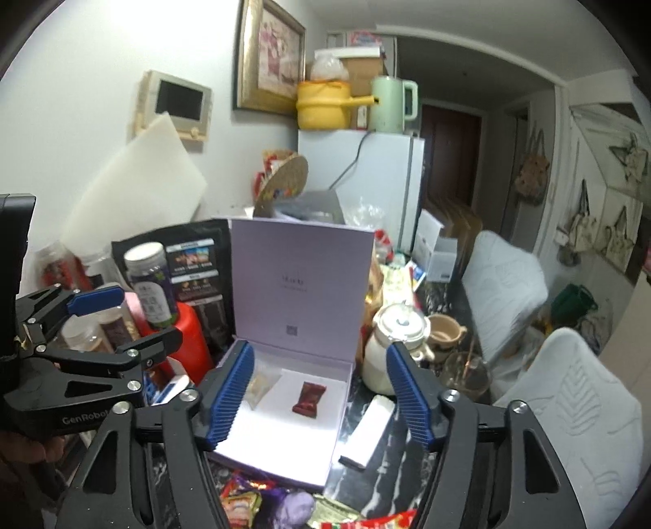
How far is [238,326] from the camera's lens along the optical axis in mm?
436

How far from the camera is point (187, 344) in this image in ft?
1.095

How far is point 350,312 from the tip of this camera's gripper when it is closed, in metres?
0.250

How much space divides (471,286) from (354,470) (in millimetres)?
675

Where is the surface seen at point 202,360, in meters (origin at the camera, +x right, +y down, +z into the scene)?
(-0.199, 0.139, 0.371)

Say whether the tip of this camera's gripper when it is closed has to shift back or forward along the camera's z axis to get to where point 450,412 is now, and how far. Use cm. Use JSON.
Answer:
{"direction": "back", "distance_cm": 5.4}

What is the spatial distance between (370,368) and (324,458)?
0.165 meters

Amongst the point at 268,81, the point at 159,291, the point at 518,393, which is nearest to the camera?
the point at 159,291

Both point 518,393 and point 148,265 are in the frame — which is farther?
point 518,393

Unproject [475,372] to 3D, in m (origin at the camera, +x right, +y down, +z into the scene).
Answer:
(0.246, 0.151, 0.321)

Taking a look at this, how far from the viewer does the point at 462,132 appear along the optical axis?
274.2cm

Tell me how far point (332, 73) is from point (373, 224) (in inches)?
23.63

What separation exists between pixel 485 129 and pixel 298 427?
398.4 centimetres

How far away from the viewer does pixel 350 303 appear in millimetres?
370

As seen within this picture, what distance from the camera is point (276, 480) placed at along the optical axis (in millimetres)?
243

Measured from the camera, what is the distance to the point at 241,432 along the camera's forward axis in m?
0.329

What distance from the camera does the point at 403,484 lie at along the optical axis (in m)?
0.256

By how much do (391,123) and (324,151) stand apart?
292 mm

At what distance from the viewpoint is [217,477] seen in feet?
0.834

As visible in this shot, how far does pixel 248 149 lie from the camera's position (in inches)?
29.71

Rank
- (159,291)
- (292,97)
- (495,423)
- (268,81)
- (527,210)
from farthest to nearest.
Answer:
1. (527,210)
2. (292,97)
3. (268,81)
4. (159,291)
5. (495,423)

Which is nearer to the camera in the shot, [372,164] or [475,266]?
[475,266]

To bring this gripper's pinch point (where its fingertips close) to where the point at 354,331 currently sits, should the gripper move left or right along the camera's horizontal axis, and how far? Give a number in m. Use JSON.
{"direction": "right", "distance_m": 0.052}

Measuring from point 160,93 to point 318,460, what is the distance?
2.432ft

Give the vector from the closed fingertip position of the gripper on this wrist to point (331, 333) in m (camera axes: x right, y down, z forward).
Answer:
(0.017, 0.053, 0.266)

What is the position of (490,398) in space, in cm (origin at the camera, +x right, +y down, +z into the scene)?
(34.1, 24.3, 37.5)

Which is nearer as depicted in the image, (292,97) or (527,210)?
(292,97)
